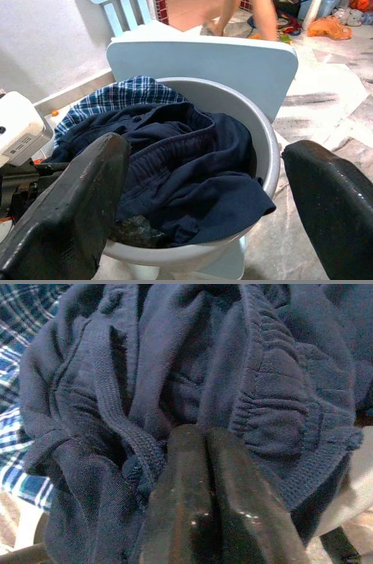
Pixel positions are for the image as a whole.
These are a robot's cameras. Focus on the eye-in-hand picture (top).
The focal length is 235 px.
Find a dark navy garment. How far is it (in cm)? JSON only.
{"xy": [192, 169], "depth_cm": 32.1}
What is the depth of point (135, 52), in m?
0.485
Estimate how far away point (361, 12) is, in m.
1.601
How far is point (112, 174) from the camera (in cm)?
8.0
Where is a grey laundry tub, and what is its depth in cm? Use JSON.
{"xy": [256, 128], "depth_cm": 38.7}
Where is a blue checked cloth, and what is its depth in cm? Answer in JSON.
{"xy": [116, 96], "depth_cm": 44.4}
